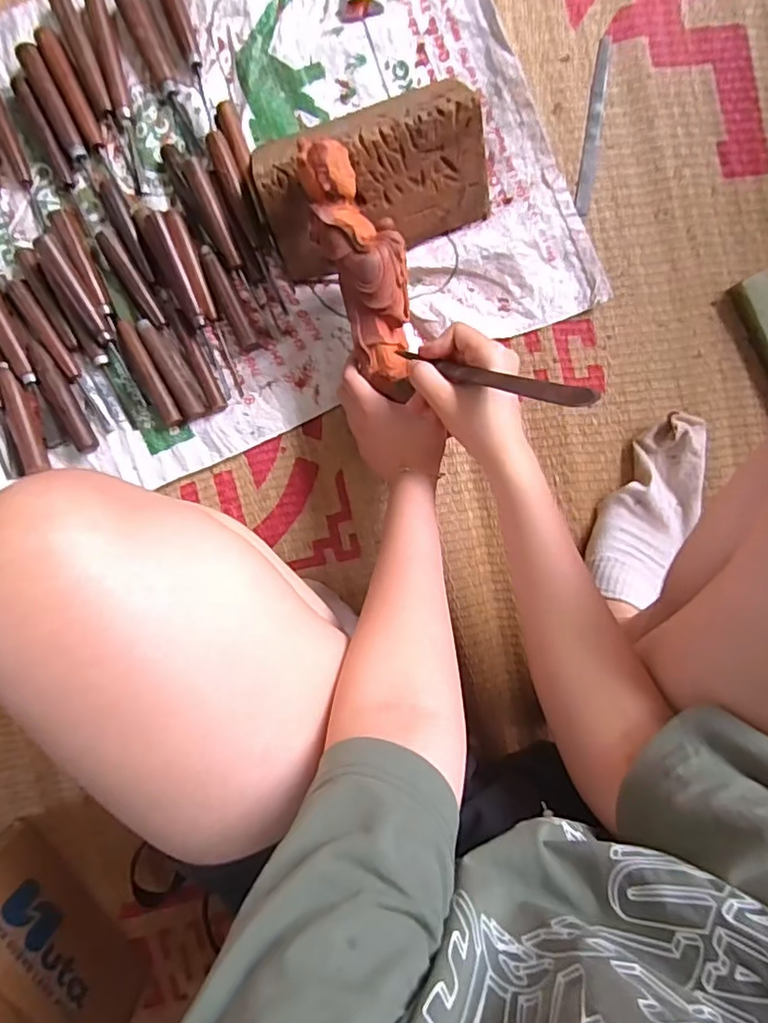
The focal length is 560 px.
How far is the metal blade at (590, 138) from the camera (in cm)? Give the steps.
Edges: (608, 36), (580, 217)
Physical size: about 17.9 cm
Size in pixels = sqrt((608 - 580)^2 + (217 - 36)^2) = 183 px
Depth = focal length * physical size / size in pixels = 560 * 17.9 / 183 = 54.8 cm
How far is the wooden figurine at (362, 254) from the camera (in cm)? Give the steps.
Edges: (320, 139), (410, 396)
Physical size: about 23.3 cm
Size in pixels = sqrt((410 - 320)^2 + (396 - 139)^2) = 272 px
Depth = focal length * physical size / size in pixels = 560 * 23.3 / 272 = 48.0 cm
